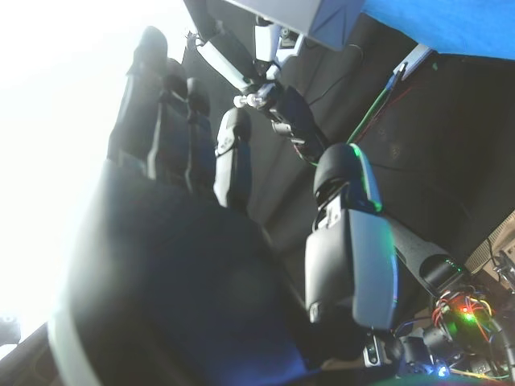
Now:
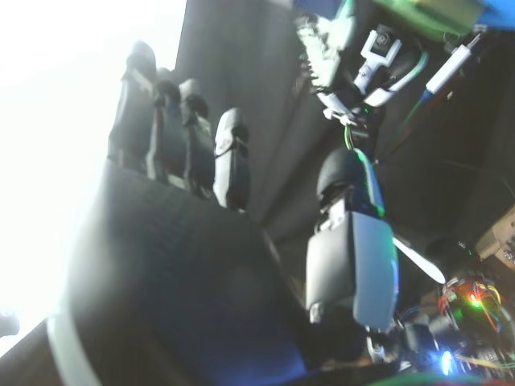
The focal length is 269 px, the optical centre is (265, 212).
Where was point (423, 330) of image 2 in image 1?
[418, 342]
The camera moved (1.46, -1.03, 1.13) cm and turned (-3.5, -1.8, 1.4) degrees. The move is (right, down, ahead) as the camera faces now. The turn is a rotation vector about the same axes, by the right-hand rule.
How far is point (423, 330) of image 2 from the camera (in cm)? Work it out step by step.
In image 1: (418, 342)
Lens distortion: small
With the camera's turn undone = (418, 342) rotated by (3.5, 1.8, -1.4) degrees = (428, 321)
Shift in y = 321 - 330 = -9 px, too small to triangulate
Estimated depth: about 46.4 cm
